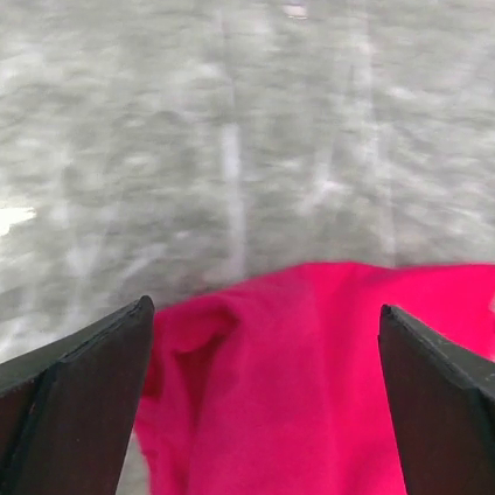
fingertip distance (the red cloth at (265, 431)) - 11.7 centimeters
